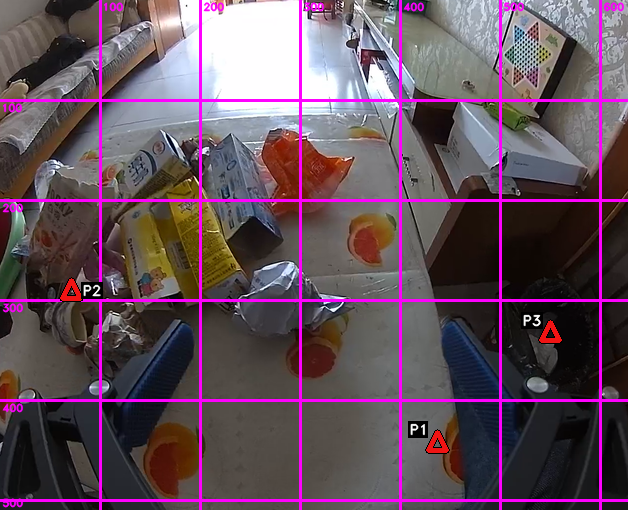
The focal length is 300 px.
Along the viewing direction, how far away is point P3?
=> 50.8cm.
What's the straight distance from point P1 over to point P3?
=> 52.7cm.
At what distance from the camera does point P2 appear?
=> 25.9cm.
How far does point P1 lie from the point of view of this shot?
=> 20.0cm.
